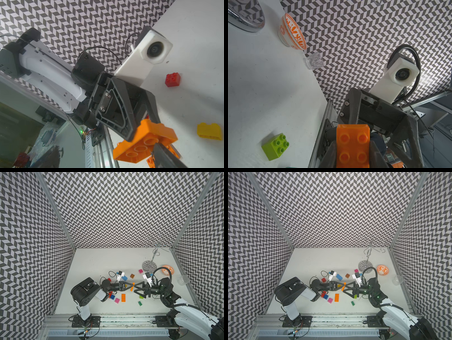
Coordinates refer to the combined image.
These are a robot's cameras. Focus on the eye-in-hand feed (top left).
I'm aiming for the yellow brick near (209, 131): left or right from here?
Right
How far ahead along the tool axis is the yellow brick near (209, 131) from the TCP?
7.6 cm
